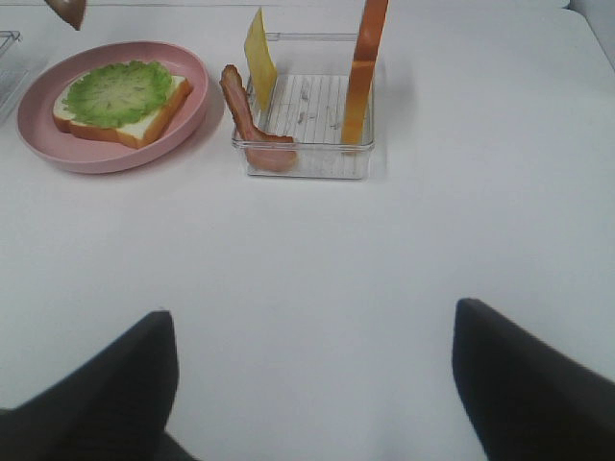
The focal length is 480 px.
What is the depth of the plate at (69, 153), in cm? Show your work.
Real size: about 19.7 cm
Opposite edges: (19, 131), (207, 84)
Size in pixels = sqrt((207 - 19)^2 + (131 - 84)^2) = 194 px
Distance = focal length * real size / size in pixels = 480 * 19.7 / 194 = 48.7 cm
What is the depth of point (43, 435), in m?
0.069
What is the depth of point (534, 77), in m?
0.565
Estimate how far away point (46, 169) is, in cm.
49.7
